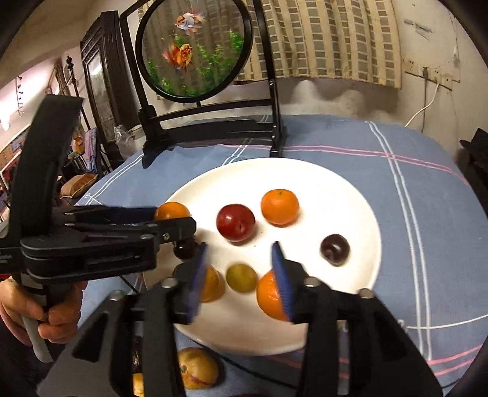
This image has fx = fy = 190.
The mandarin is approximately 1.7 inches in width.
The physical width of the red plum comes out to 1.6 inches.
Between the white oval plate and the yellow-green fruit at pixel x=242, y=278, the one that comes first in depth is the yellow-green fruit.
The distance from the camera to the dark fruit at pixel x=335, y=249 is 6.0 inches.
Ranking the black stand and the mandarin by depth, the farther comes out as the black stand.
